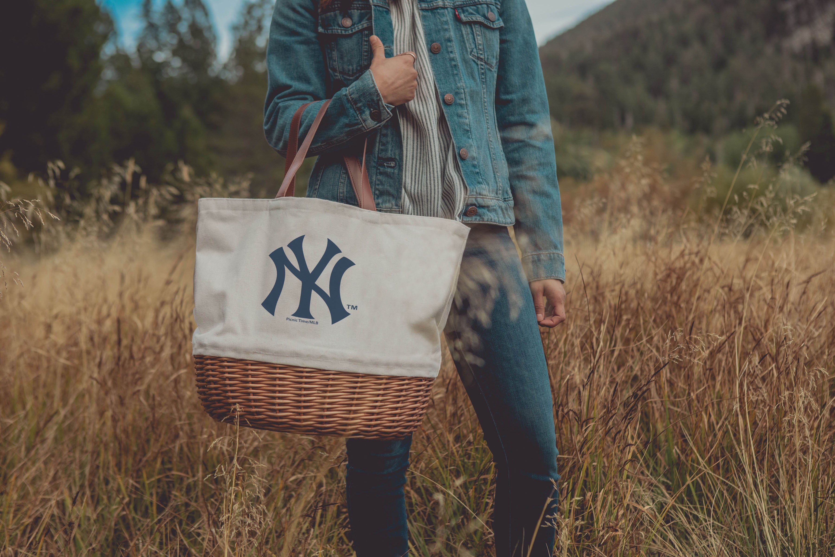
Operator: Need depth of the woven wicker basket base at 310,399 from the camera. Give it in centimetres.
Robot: 108.6
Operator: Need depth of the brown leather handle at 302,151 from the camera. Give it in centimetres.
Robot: 118.0
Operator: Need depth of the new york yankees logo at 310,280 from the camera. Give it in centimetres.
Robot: 110.1
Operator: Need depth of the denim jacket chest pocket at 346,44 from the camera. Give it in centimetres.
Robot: 126.7
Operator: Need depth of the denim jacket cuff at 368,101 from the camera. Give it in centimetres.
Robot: 116.5
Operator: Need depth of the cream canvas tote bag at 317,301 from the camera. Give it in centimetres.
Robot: 109.9
